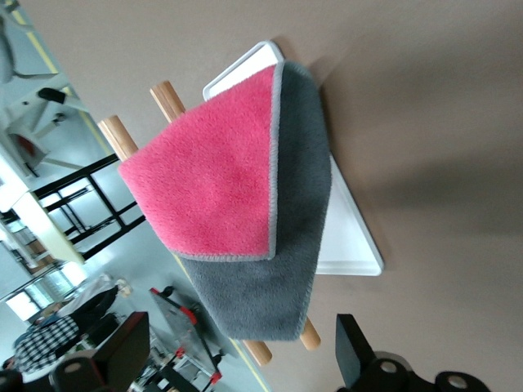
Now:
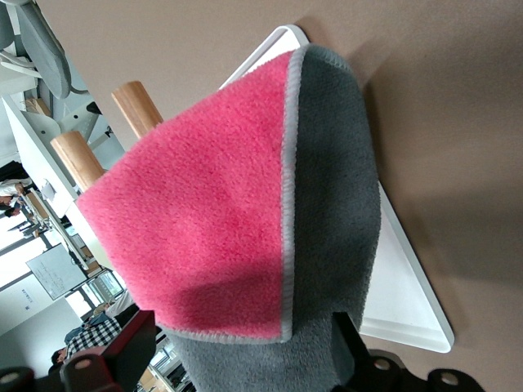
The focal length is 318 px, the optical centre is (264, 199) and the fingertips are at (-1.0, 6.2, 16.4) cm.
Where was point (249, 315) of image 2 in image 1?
[247, 240]
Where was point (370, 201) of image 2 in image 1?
[324, 165]
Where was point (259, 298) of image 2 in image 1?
[254, 227]
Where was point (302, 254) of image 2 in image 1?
[280, 201]
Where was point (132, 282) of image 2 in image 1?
[162, 224]
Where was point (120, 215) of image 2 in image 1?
[156, 174]
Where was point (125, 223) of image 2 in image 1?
[159, 180]
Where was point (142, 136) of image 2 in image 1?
[174, 119]
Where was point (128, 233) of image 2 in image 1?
[161, 187]
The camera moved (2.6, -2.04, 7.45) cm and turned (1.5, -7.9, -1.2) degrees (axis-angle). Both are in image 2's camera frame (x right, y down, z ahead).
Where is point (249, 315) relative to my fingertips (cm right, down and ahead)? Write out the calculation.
In image 1: (247, 240)
Lens distortion: small
With the camera's turn undone = (247, 240) rotated by (-1.5, 7.9, 1.2) degrees = (290, 249)
Shift in y = 249 - 315 = -66 px
Pixels from centre = 249 - 199 = 50 px
Depth = (focal length × move down - pixels from centre × move ahead) / shift = (318 × (-2.04) - 50 × 7.45) / (-66) = (-648.72 - 372.5) / (-66) = -1021.22 / (-66) = 15.5 cm
Right of the camera = (x - centre x) × depth / focal length = (249 - 264) × 15.5 / 318 = -0.7 cm
Down from the camera = (y - centre y) × depth / focal length = (315 - 199) × 15.5 / 318 = 5.7 cm
Offset = (right, down, depth) - fingertips = (-0.7, 5.7, 15.5) - (-1.0, 6.2, 16.4) = (0.3, -0.5, -0.9) cm
Between the fingers? yes
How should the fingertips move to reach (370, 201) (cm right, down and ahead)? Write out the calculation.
In image 1: (324, 165)
Lens distortion: small
With the camera's turn undone = (324, 165) rotated by (-1.5, 7.9, 1.2) degrees = (371, 174)
Shift in y = 174 - 201 = -27 px
Pixels from centre = 174 - 199 = -25 px
Depth = (focal length × move down - pixels from centre × move ahead) / shift = (318 × (-2.04) - (-25) × 7.45) / (-27) = (-648.72 - (-186.25)) / (-27) = -462.47 / (-27) = 17.1 cm
Right of the camera = (x - centre x) × depth / focal length = (370 - 264) × 17.1 / 318 = 5.7 cm
Down from the camera = (y - centre y) × depth / focal length = (201 - 199) × 17.1 / 318 = 0.1 cm
Offset = (right, down, depth) - fingertips = (5.7, 0.1, 17.1) - (-1.0, 6.2, 16.4) = (6.7, -6.1, 0.7) cm
Between the fingers? no
